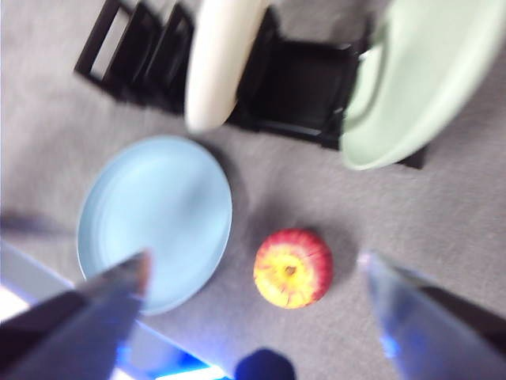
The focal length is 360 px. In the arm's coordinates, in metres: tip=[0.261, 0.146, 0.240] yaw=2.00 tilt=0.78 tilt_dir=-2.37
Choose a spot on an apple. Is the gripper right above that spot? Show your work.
Apple: at (294, 268)
Spot straight below the gripper: (331, 297)
Gap right in the picture ≈ -0.023 m
Gap up in the picture ≈ 0.020 m
Picture right, in the arm's axes = (cos(yaw), sin(yaw)) = (cos(2.00), sin(2.00)) = (-0.416, 0.909)
Picture up, in the arm's axes = (-sin(yaw), cos(yaw)) = (-0.909, -0.416)
Move = gap right × picture right + gap up × picture up = -0.023 × (-0.416, 0.909) + 0.020 × (-0.909, -0.416) = (-0.009, -0.029) m
New position = tip + move = (0.261, 0.146) + (-0.009, -0.029) = (0.252, 0.117) m
Length of the move = √((-0.009)² + (-0.029)²) = 0.030 m
Lined up (within 0.02 m)? 0.030 ≥ 0.02, so no
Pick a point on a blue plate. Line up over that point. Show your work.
Blue plate: at (160, 198)
Spot straight below the gripper: (331, 297)
Gap right in the picture ≈ -0.194 m
Gap up in the picture ≈ 0.114 m
Picture right, in the arm's axes = (cos(yaw), sin(yaw)) = (cos(2.00), sin(2.00)) = (-0.416, 0.909)
Picture up, in the arm's axes = (-sin(yaw), cos(yaw)) = (-0.909, -0.416)
Move = gap right × picture right + gap up × picture up = -0.194 × (-0.416, 0.909) + 0.114 × (-0.909, -0.416) = (-0.023, -0.224) m
New position = tip + move = (0.261, 0.146) + (-0.023, -0.224) = (0.238, -0.078) m
Length of the move = √((-0.023)² + (-0.224)²) = 0.225 m
Already lined up (within 0.02 m)? 0.225 ≥ 0.02, so no
